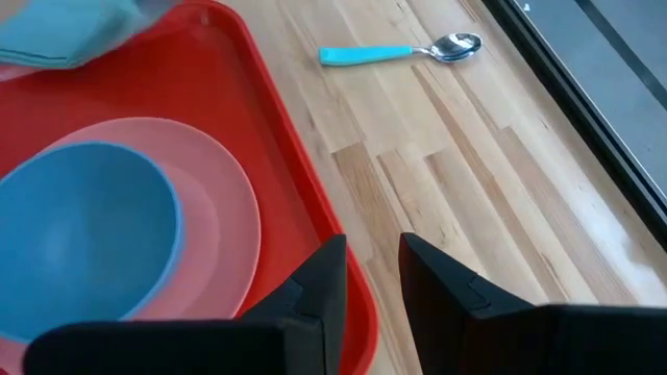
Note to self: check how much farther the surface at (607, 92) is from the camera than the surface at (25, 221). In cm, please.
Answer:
approx. 122.1 cm
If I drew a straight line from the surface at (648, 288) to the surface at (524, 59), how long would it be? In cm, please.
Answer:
approx. 28.6 cm
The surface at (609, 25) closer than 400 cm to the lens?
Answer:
yes
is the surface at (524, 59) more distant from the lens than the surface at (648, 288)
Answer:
yes
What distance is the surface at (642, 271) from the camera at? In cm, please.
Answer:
approx. 34.4 cm
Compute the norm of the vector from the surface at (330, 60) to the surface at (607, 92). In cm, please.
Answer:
approx. 166.6 cm
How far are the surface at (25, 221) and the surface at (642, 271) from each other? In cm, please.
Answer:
approx. 58.2 cm
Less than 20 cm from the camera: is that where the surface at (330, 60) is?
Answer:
no
